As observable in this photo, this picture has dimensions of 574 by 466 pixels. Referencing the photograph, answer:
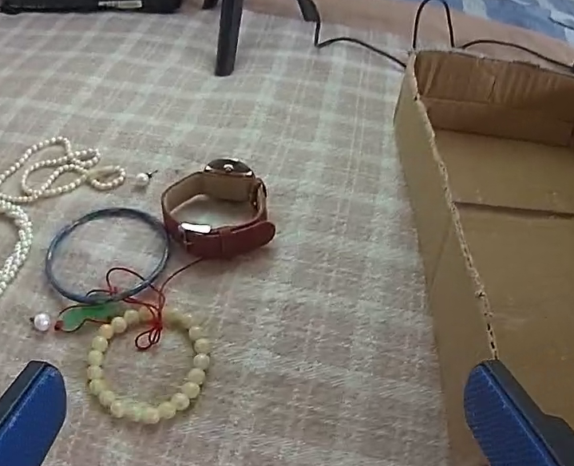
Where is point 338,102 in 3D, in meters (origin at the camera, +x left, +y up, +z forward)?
(-0.040, 0.099, 0.365)

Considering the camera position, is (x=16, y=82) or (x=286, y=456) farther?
(x=16, y=82)

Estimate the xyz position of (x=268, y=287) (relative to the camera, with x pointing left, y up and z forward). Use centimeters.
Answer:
(0.9, -2.8, 24.8)

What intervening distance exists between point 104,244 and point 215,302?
7.3cm

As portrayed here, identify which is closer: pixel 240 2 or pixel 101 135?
pixel 101 135

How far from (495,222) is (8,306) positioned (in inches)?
11.18

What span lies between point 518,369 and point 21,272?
0.265 meters

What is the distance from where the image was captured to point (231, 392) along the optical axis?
0.211 meters

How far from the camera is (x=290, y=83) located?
374mm

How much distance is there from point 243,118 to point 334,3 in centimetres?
23.6

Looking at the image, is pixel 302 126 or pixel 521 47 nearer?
pixel 302 126

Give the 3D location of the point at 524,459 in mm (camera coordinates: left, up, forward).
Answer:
(-46, -43, 80)

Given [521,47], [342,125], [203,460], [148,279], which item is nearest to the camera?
[203,460]

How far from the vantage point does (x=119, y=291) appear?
0.238 m

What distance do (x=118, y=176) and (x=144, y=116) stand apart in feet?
0.207

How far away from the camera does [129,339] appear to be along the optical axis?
0.223 m

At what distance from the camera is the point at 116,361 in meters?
0.215

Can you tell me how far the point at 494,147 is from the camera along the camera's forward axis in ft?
1.091

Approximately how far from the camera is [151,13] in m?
0.453

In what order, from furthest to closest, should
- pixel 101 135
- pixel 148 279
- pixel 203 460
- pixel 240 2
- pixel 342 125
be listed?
pixel 240 2, pixel 342 125, pixel 101 135, pixel 148 279, pixel 203 460

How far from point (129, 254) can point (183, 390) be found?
0.085 m

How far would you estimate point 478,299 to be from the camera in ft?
0.573

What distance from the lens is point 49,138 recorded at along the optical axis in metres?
0.315
